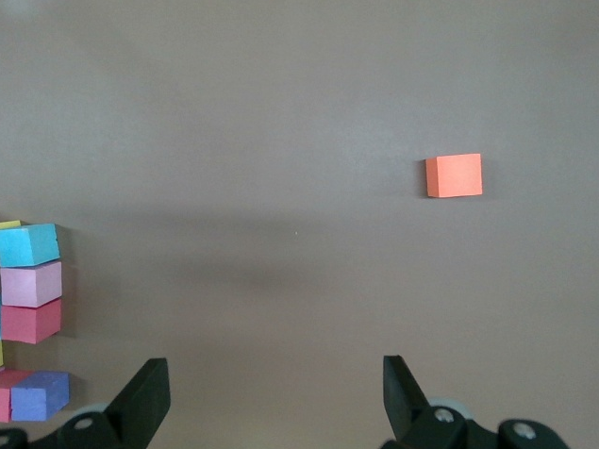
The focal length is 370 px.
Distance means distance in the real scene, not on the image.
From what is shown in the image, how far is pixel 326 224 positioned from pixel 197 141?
25.2 cm

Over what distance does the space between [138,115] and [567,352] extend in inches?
31.93

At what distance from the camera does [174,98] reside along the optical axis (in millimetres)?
593

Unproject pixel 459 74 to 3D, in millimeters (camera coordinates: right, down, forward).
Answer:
(246, -231, 557)

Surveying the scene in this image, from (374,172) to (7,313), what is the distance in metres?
0.642

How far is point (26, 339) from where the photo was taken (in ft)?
1.955

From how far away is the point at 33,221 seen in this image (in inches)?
25.05

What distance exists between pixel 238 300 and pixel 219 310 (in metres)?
0.039

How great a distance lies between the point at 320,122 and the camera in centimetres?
58.1

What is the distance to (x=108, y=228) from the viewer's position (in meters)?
0.628

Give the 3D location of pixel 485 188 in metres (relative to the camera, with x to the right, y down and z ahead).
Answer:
(0.294, -0.057, 0.574)

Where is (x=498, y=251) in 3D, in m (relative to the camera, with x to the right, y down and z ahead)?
(0.322, 0.044, 0.585)

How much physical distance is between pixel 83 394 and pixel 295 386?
15.63 inches

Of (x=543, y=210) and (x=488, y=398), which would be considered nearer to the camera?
(x=543, y=210)

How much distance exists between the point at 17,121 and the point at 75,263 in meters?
0.259

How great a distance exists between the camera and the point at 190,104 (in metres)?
0.592

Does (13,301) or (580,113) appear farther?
(13,301)

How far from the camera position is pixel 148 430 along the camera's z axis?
125 mm

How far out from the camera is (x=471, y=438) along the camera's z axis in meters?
0.098

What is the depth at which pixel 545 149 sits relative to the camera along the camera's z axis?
56.0 cm

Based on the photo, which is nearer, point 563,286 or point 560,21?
point 560,21
